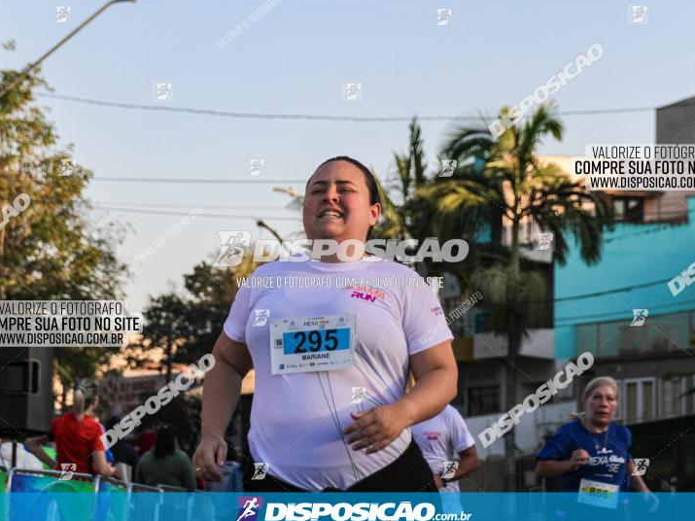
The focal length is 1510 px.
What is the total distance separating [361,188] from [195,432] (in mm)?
35925

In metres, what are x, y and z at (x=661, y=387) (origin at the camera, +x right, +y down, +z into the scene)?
(8.95, 3.62, 42.86)

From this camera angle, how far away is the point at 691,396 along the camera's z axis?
3927 cm

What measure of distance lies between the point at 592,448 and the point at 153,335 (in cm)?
3844

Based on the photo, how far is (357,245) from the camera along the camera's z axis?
183 inches

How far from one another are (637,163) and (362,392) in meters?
15.1

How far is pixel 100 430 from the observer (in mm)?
10671

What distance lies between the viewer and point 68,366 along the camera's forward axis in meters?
33.1

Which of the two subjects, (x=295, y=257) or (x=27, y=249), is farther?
(x=27, y=249)

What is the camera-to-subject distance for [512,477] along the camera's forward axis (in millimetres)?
34778

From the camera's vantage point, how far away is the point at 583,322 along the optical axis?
48750 millimetres

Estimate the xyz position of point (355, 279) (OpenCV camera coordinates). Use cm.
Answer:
(2, 6, 457)

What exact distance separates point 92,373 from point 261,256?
54.2 ft

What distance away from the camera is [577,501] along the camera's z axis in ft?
28.1

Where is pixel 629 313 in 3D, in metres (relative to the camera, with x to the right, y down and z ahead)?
(8.98, 1.69, 47.94)

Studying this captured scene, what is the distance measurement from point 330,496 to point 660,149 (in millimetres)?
15006

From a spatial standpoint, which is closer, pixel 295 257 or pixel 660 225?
pixel 295 257

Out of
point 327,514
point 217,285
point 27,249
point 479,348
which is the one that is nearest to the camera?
point 327,514

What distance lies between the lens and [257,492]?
4.38 m

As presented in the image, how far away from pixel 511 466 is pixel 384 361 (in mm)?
30847

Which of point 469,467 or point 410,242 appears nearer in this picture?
point 469,467

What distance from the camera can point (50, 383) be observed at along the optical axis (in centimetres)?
1330

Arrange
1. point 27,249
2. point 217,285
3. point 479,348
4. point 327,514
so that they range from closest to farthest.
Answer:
1. point 327,514
2. point 27,249
3. point 217,285
4. point 479,348
